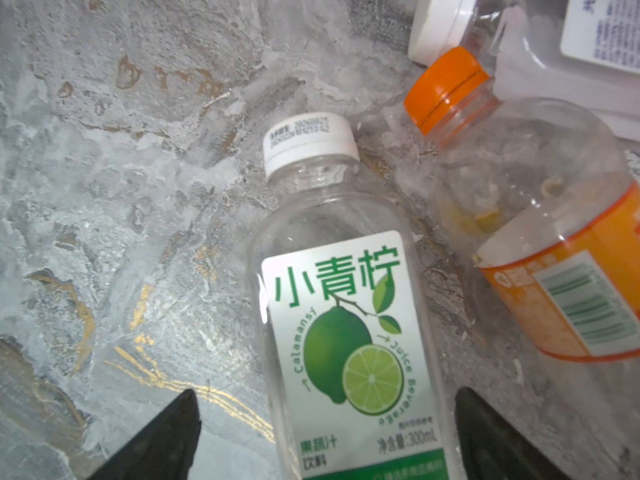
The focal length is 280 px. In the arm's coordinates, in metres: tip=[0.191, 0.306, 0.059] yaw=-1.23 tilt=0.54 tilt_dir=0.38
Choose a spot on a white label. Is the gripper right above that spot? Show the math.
White label: pixel (629, 40)
Going straight down, the gripper lands at: (323, 395)
Error right in the image ≈ 0.117 m
Error up in the image ≈ 0.122 m
Image right, in the arm's axes = (cos(yaw), sin(yaw)) = (cos(-1.23), sin(-1.23)) = (0.334, -0.942)
Image up, in the arm's axes = (-sin(yaw), cos(yaw)) = (0.942, 0.334)
Move = error right × image right + error up × image up = 0.117 × (0.334, -0.942) + 0.122 × (0.942, 0.334) = (0.154, -0.069) m
Goal = tip + move = (0.191, 0.306) + (0.154, -0.069) = (0.345, 0.237) m
Length of the move = √(0.154² + (-0.069)²) = 0.169 m
Lined up (within 0.02 m)? 0.169 ≥ 0.02, so no
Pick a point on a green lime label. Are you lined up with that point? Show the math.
Green lime label: pixel (338, 290)
Going straight down, the gripper lands at: (323, 395)
Error right in the image ≈ 0.005 m
Error up in the image ≈ 0.035 m
Image right, in the arm's axes = (cos(yaw), sin(yaw)) = (cos(-1.23), sin(-1.23)) = (0.334, -0.942)
Image up, in the arm's axes = (-sin(yaw), cos(yaw)) = (0.942, 0.334)
Move = error right × image right + error up × image up = 0.005 × (0.334, -0.942) + 0.035 × (0.942, 0.334) = (0.035, 0.007) m
Goal = tip + move = (0.191, 0.306) + (0.035, 0.007) = (0.226, 0.313) m
Length of the move = √(0.035² + 0.007²) = 0.036 m
Lined up (within 0.02 m)? 0.036 ≥ 0.02, so no
